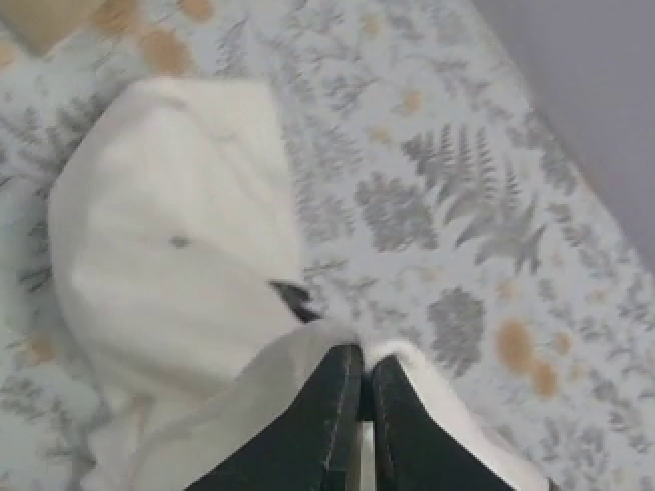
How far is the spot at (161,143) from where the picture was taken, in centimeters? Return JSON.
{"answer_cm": 38.6}
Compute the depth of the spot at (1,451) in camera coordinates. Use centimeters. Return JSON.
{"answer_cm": 35.2}
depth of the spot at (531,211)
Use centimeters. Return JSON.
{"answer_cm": 61.1}
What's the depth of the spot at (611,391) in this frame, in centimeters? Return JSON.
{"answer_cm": 63.5}
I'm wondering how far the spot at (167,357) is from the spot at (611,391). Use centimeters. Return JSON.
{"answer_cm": 41.6}
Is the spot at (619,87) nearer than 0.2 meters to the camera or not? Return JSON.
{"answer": false}
